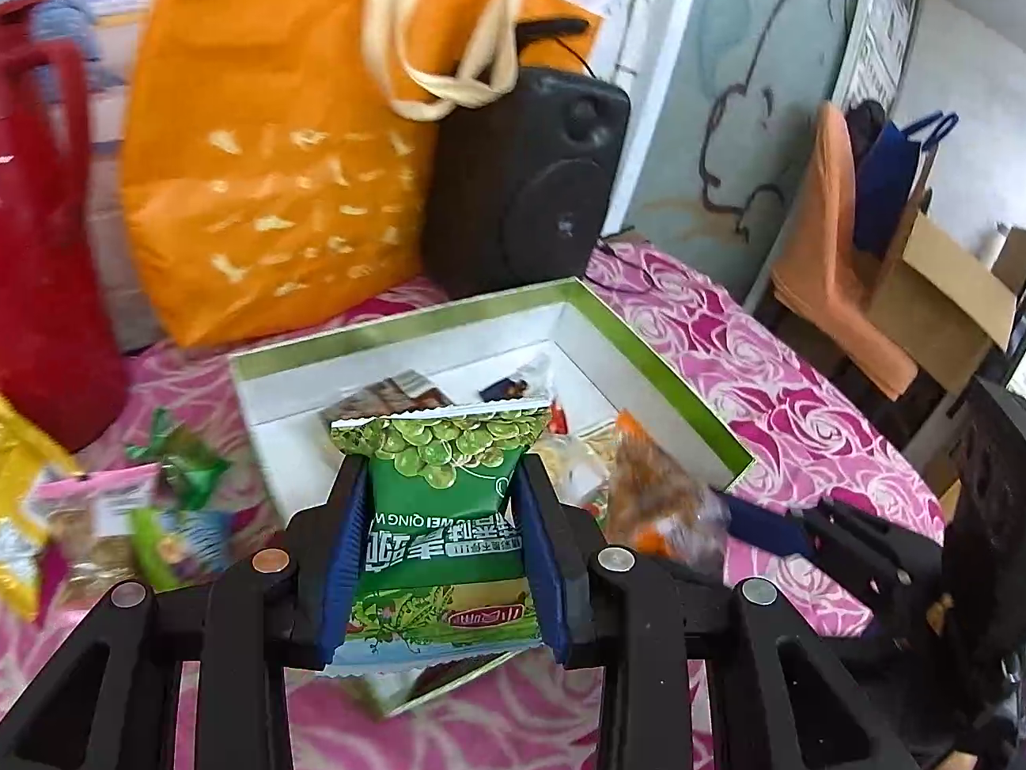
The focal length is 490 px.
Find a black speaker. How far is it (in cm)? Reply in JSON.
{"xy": [528, 183], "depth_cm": 33.4}
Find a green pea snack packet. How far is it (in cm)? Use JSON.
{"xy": [441, 500], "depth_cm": 11.0}
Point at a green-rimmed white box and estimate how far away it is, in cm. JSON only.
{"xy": [652, 369], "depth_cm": 34.1}
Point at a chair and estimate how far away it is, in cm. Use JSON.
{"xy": [837, 263], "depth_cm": 77.7}
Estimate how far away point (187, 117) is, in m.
0.228
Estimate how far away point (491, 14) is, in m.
0.302
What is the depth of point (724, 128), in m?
0.658
